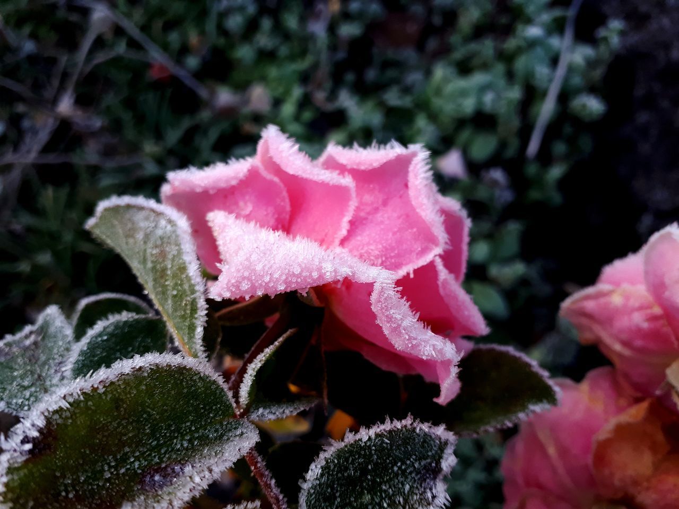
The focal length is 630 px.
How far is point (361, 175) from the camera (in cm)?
14.2
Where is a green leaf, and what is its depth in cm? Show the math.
Position in the image: (159, 261)
Edge pixels: (119, 198), (205, 356)
Span in pixels = √((205 − 119)² + (356 − 198)²) = 180 px
Actual span ≈ 3.7 cm
Depth = focal length × actual span ÷ span in pixels = 630 × 3.7 ÷ 180 = 12.9 cm
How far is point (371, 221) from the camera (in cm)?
13.9
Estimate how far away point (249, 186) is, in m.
0.14
